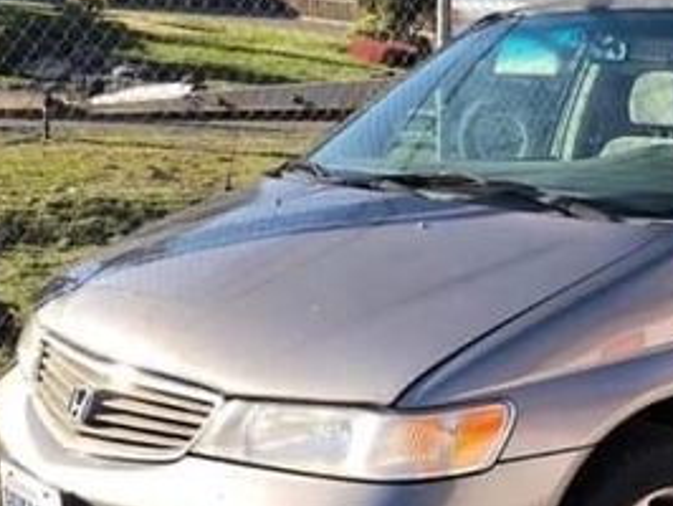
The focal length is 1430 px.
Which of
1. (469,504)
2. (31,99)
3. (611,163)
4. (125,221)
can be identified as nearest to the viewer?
(469,504)

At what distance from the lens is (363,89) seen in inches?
984

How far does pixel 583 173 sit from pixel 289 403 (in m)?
1.25

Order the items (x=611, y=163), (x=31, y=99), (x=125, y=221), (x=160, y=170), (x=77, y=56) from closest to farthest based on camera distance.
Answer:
(x=611, y=163) → (x=125, y=221) → (x=160, y=170) → (x=31, y=99) → (x=77, y=56)

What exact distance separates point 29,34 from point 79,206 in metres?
21.0

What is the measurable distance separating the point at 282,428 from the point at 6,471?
3.06 ft

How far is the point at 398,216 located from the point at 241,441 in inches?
36.5

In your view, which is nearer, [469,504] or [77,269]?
[469,504]

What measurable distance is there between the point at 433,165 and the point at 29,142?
13.1m

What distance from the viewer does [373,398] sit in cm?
285

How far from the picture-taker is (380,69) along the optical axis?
31088 mm

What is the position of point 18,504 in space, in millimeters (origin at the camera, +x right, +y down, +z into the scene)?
(-745, 596, 3446)

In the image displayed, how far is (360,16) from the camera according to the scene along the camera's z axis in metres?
41.8

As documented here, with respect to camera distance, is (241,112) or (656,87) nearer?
(656,87)

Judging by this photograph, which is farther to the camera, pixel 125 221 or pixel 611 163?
pixel 125 221

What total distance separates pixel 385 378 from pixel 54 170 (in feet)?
35.2

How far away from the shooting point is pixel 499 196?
12.1 ft

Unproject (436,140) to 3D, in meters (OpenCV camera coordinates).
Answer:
(0.30, -0.33, 4.25)

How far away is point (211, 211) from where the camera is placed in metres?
4.06

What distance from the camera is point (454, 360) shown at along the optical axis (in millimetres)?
2900

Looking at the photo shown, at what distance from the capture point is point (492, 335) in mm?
2965

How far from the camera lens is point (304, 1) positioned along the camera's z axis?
51806mm

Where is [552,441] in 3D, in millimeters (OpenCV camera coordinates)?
(445, 388, 2914)
